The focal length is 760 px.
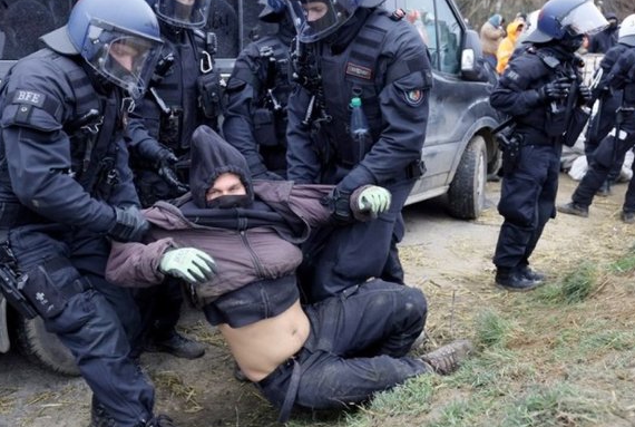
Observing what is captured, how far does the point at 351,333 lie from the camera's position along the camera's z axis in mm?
3349

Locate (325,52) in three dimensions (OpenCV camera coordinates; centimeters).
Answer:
(4, -78, 369)

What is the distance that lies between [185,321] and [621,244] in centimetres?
391

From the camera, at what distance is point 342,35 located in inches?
142

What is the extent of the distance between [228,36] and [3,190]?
2000mm

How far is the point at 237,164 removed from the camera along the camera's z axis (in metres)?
3.12

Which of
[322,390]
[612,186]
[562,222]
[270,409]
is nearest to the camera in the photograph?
[322,390]

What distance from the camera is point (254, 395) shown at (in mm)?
3872

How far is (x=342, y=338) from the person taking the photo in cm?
332

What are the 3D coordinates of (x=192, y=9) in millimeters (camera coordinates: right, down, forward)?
(-648, -1054, 3913)

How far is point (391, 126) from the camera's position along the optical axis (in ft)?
11.6

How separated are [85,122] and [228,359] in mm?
1783

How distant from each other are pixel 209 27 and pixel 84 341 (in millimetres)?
2230

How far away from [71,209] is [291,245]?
91 cm

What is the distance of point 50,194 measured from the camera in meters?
2.82

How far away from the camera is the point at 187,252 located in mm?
2887

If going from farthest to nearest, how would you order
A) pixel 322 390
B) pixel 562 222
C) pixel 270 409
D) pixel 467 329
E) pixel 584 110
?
pixel 562 222 → pixel 584 110 → pixel 467 329 → pixel 270 409 → pixel 322 390

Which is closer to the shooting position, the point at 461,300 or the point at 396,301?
the point at 396,301

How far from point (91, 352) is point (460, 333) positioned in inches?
82.8

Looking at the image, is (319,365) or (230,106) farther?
(230,106)

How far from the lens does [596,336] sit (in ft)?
11.2

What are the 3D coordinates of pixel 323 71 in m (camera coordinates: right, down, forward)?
(0.03, -0.69, 3.72)

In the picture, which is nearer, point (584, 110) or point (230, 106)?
point (230, 106)
